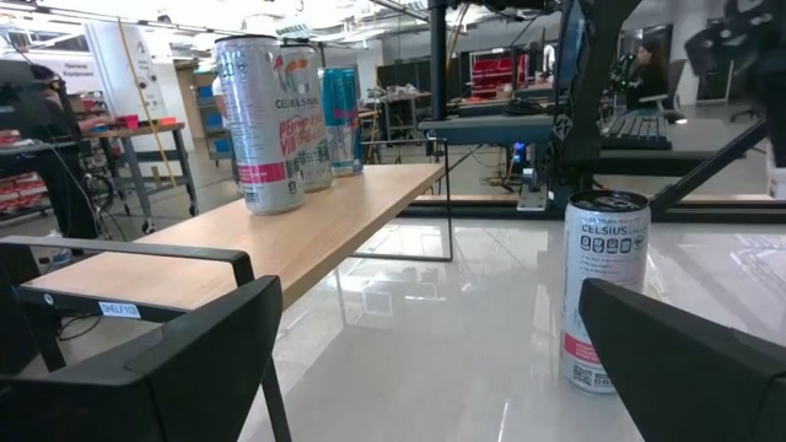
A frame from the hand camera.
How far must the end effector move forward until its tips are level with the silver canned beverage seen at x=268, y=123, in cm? 26.5 cm
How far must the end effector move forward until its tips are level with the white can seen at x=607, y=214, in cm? 16.3 cm
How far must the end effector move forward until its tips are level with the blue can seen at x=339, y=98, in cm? 42.3 cm
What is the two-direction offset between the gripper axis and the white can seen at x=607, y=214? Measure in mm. Right by 135 mm and down by 31 mm
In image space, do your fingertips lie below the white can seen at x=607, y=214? Yes
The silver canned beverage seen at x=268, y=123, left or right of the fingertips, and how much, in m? Left by 0.125 m
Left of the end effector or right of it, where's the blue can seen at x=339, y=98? Left
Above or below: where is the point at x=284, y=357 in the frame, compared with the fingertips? Below
